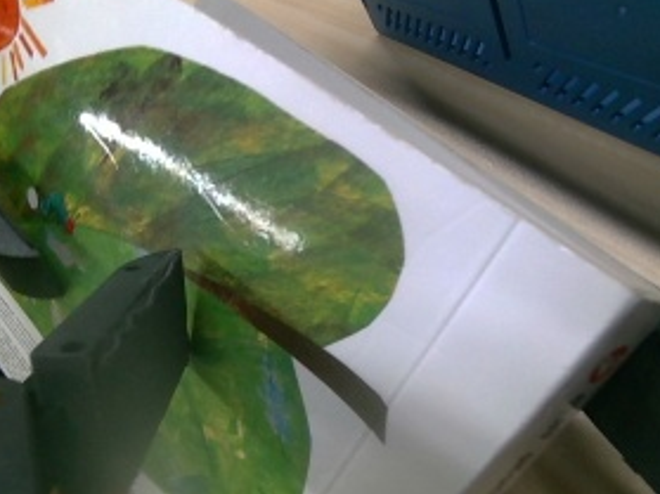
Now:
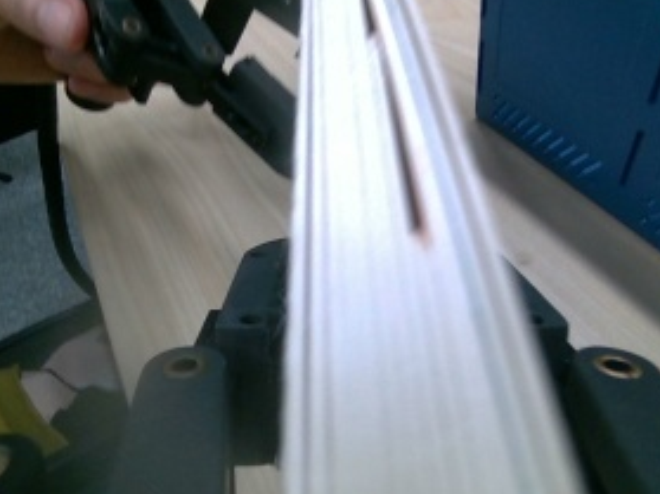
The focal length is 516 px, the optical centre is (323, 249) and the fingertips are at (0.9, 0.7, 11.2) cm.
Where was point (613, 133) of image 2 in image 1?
[474, 6]
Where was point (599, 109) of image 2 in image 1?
out of view
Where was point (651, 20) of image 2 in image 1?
out of view
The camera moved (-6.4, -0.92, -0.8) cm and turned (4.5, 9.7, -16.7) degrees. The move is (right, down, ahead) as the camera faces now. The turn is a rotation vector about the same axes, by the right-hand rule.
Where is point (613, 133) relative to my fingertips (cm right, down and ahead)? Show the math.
Same point in image 1: (474, 6)
Lens distortion: small
With the camera's turn undone = (474, 6) rotated by (-4.5, -9.7, 16.7) degrees = (433, 100)
Shift in x = 433 − 613 = -180 px
Pixels from centre = 433 − 323 = 110 px
Depth = (focal length × move right − pixels from centre × move ahead) / shift = (516 × (-6.4) − 110 × (-0.8)) / (-180) = (-3302.4 − (-88)) / (-180) = -3214.4 / (-180) = 17.9 cm
Right of the camera = (x − centre x) × depth / focal length = (613 − 323) × 17.9 / 516 = 10.1 cm
Down from the camera = (y − centre y) × depth / focal length = (133 − 249) × 17.9 / 516 = -4.0 cm
From the fingertips = (right, down, depth) − fingertips = (10.1, -4.0, 17.9) − (0.9, 0.7, 11.2) = (9.2, -4.7, 6.7) cm
Would closing now pinch that exact spot? no
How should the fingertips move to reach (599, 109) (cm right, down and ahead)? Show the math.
Same point in image 1: out of view, so can't triangulate
Depth by eye ≈ 18.0 cm
Right of the camera = (x − centre x) × depth / focal length = (599 − 323) × 18.0 / 516 = 9.6 cm
Down from the camera = (y − centre y) × depth / focal length = (109 − 249) × 18.0 / 516 = -4.9 cm
From the fingertips = (right, down, depth) − fingertips = (9.6, -4.9, 18.0) − (0.9, 0.7, 11.2) = (8.7, -5.6, 6.8) cm
Would closing now pinch that exact spot? no
